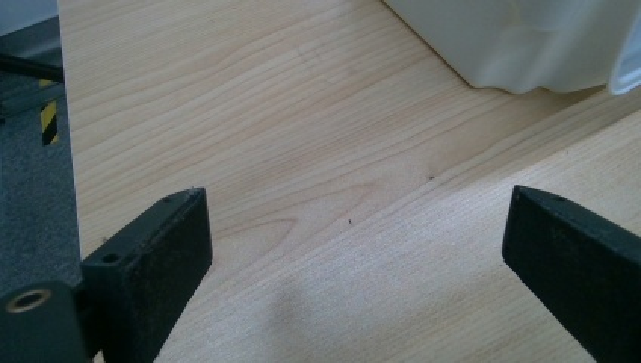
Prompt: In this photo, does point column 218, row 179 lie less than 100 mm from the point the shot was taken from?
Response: nope

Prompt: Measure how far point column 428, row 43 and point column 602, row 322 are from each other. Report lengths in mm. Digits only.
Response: 169

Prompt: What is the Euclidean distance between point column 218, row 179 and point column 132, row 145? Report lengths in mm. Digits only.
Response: 61

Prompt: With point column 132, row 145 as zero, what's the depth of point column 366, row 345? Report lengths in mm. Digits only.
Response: -60

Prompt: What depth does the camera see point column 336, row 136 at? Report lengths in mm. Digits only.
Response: 176

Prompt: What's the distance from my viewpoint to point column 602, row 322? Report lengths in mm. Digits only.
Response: 66

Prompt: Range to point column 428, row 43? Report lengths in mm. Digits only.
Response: 194

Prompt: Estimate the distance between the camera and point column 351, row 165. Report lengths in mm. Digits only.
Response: 167

